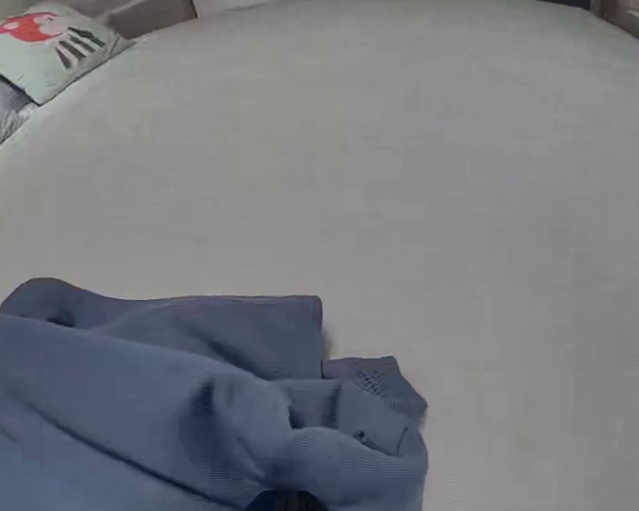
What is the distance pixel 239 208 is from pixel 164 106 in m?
0.26

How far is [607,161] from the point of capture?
22.5 centimetres

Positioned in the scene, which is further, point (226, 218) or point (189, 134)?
point (189, 134)

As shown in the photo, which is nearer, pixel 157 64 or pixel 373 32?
pixel 373 32

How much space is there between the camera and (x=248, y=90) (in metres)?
0.37

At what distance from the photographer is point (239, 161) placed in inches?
10.32

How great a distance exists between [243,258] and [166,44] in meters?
0.88

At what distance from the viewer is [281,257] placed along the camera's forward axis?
0.19m

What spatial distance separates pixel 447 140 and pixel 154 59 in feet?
2.21

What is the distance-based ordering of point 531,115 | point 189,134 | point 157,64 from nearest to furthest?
point 531,115, point 189,134, point 157,64

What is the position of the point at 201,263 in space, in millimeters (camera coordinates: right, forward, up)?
(-62, 192, -3)

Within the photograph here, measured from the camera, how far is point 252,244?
196mm

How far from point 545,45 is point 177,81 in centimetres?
51.7

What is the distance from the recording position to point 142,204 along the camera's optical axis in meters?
0.25

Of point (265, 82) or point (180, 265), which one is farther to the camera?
point (265, 82)

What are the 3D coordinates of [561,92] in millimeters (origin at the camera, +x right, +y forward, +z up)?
(240, 309, 176)

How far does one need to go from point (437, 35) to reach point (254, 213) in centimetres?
42.8

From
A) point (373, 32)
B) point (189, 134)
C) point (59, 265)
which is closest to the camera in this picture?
point (59, 265)

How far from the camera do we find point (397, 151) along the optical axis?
0.24 metres

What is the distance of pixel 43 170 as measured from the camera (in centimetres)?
36.1

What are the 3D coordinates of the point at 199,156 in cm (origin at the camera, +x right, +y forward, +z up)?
(-9.1, 27.9, 8.0)

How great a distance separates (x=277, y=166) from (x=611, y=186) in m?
0.23

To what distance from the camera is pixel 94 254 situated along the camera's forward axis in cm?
21.9
